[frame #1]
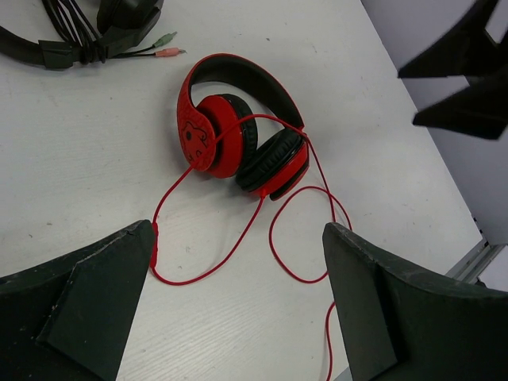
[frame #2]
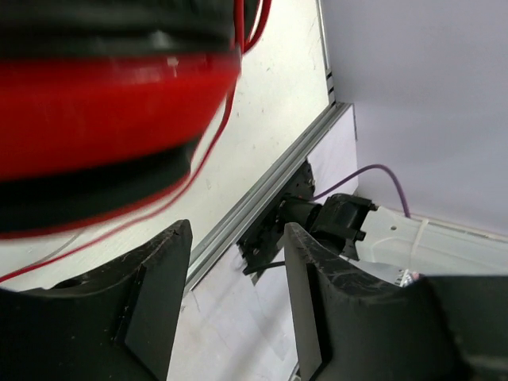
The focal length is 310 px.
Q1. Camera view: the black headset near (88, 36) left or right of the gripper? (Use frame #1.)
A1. Left.

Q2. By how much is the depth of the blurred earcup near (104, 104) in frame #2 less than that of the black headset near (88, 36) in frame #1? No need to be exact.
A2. 0.26m.

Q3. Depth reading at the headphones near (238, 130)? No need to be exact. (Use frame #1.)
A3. 0.30m.

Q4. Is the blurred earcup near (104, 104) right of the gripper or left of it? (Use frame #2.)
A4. Left.

